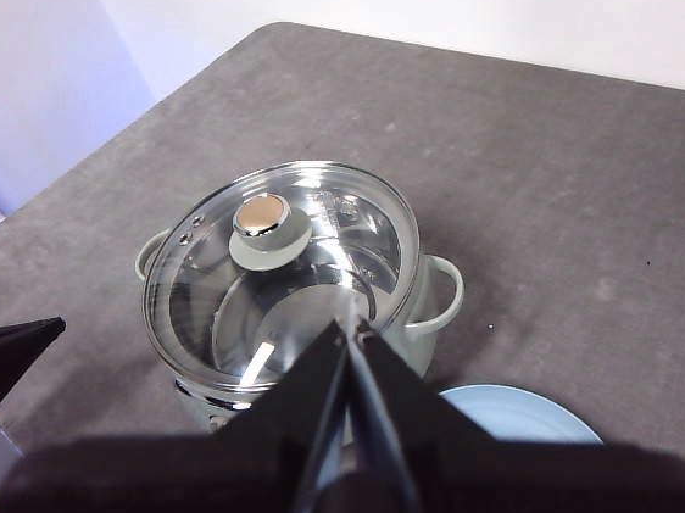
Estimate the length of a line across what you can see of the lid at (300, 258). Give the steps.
Physical span ~ 23.9 cm
Edges: (150, 334), (407, 205)
Span in the image = sqrt((407 - 150)**2 + (334 - 205)**2) = 288 px
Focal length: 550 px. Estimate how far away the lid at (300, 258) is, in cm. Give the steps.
Depth = focal length * physical span / span in the image = 550 * 23.9 / 288 = 45.6 cm
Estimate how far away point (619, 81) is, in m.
0.74
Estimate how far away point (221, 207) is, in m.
0.52
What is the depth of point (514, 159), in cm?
68.1
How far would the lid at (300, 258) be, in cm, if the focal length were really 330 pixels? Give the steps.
Depth = focal length * physical span / span in the image = 330 * 23.9 / 288 = 27.4 cm
